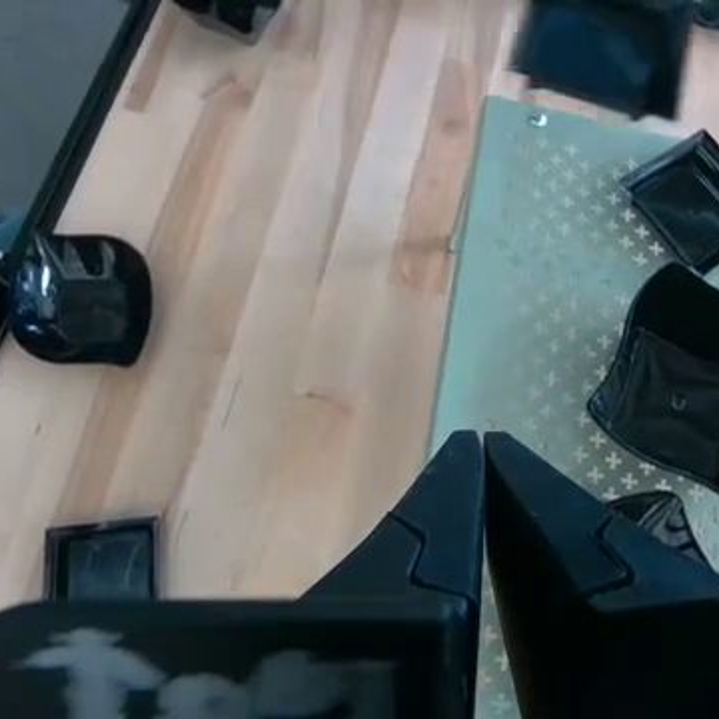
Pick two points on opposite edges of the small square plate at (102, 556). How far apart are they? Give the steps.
Actual size ≈ 6.1 cm
Opposite edges: (44, 559), (156, 559)
Apparent size = 156 - 44 = 112 px
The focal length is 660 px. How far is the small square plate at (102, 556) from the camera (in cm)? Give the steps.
Depth = focal length * actual size / apparent size = 660 * 6.1 / 112 = 35.9 cm
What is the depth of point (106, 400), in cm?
41.3
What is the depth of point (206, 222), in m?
0.462
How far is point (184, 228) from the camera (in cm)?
45.8
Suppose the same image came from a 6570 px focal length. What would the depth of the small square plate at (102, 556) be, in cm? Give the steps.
Depth = focal length * actual size / apparent size = 6570 * 6.1 / 112 = 357.8 cm
